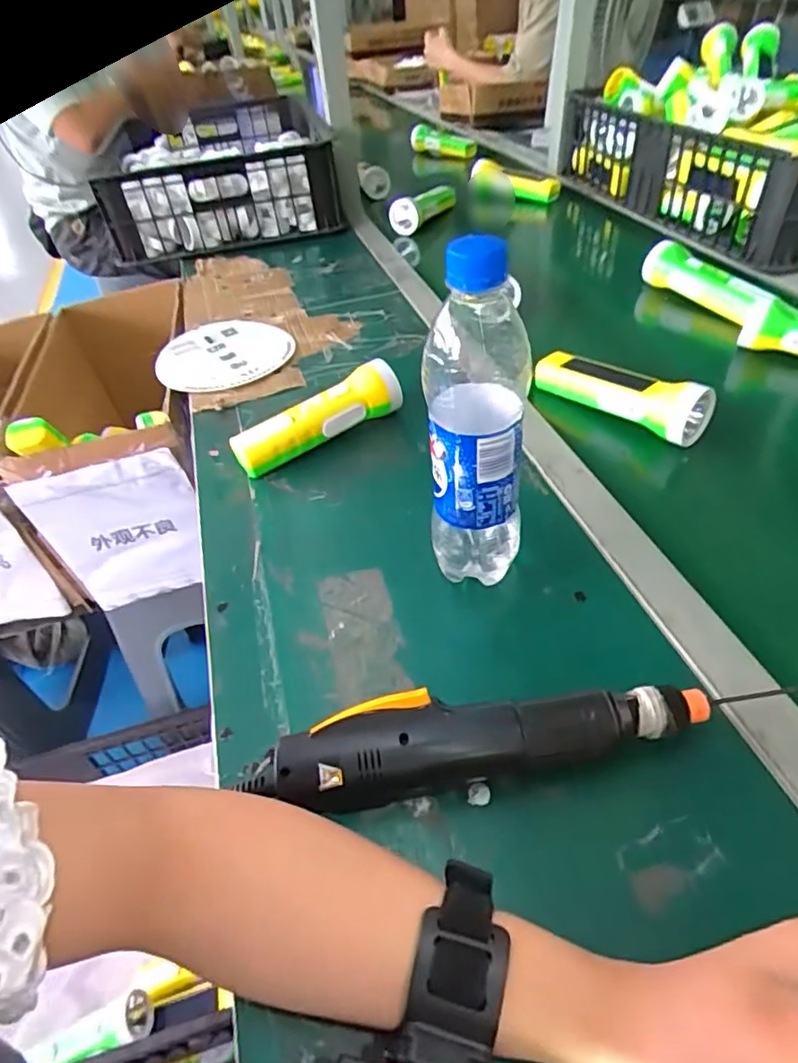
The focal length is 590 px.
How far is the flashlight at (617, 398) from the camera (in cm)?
57.3
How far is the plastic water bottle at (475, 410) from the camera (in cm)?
37.8
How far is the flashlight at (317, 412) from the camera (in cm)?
56.8
